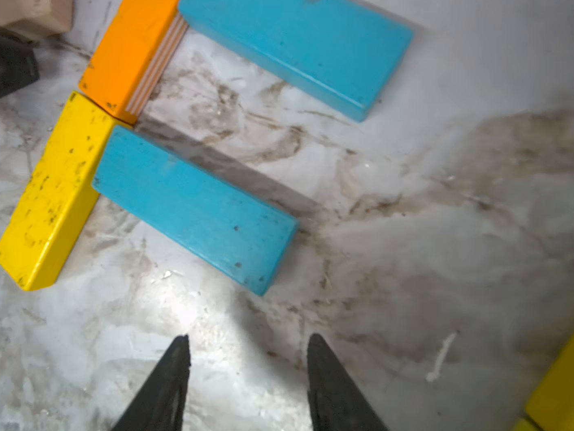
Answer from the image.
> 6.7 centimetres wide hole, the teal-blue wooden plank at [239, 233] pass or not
yep
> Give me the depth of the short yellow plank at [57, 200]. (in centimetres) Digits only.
12.8
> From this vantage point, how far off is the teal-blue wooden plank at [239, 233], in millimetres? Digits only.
102
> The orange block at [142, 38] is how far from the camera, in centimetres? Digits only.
12.1
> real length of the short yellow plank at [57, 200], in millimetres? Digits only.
89
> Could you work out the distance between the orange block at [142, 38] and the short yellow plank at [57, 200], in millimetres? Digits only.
80
